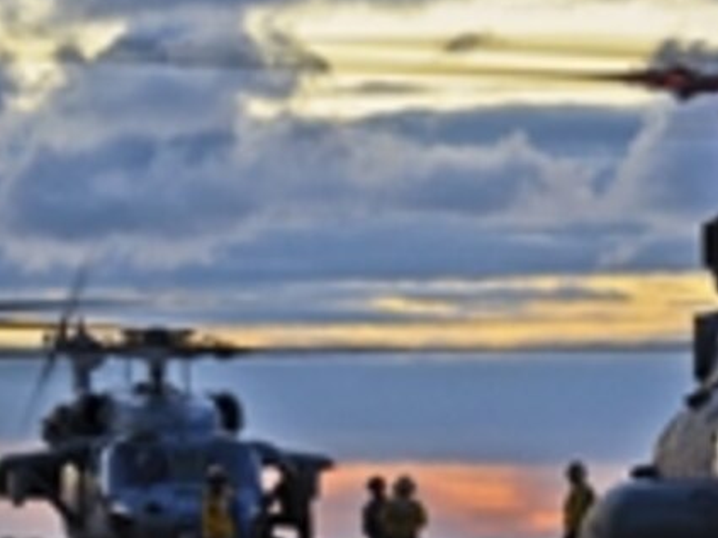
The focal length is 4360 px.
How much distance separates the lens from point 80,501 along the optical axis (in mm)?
74222

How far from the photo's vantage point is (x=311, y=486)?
3017 inches

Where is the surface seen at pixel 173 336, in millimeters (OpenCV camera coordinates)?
(-3139, 1152, 73955)

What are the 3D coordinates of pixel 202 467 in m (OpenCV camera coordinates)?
(-2.57, 3.27, 71.66)

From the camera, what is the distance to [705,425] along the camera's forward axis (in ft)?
125

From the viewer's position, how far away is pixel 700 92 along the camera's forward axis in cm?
3633

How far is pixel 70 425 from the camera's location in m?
76.9

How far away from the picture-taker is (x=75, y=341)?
7909cm

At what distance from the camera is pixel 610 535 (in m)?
34.5

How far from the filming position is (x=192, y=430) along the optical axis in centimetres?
7242

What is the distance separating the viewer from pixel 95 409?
75.9 metres

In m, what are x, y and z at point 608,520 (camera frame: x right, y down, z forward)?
(1.99, 2.00, 34.64)
